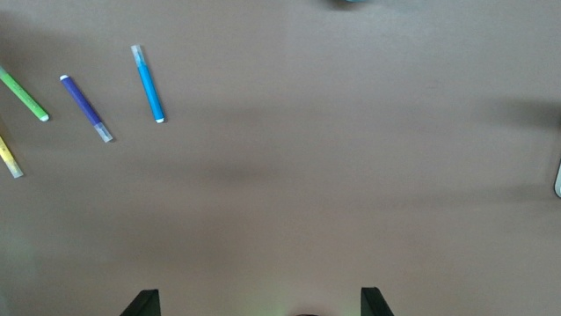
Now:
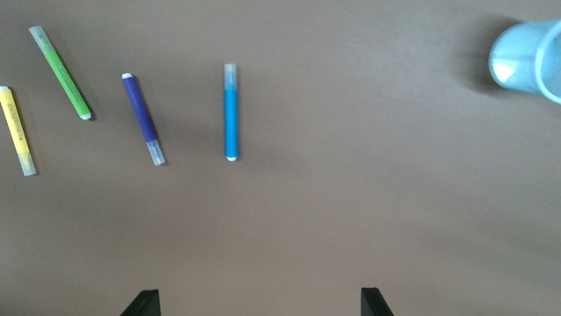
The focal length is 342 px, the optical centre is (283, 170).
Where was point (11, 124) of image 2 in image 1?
out of view
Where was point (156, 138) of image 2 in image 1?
[101, 121]
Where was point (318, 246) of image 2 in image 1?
[251, 176]
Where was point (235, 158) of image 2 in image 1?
[162, 119]
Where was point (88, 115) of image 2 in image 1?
[46, 117]
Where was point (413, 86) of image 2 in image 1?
[279, 21]
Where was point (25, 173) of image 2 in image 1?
[15, 176]
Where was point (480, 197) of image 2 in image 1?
[367, 99]
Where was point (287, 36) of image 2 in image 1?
[169, 11]
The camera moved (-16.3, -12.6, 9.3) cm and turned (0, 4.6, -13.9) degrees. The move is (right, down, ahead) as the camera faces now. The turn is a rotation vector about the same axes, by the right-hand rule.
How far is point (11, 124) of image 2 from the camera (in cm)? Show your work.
In image 1: out of view, so can't triangulate
Depth by eye ~ 48.9 cm
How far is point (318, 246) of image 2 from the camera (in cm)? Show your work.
In image 1: (251, 176)
Lens distortion: small
With the camera's turn undone = (251, 176) rotated by (0, -4.6, 13.9) degrees = (223, 165)
Disparity in x = 223 - 318 = -95 px
Pixels from centre = 223 - 283 = -60 px
Depth = (focal length * move right - pixels from centre * move ahead) / disparity = (342 * (-16.3) - (-60) * 9.3) / (-95) = (-5574.6 - (-558)) / (-95) = -5016.6 / (-95) = 52.8 cm
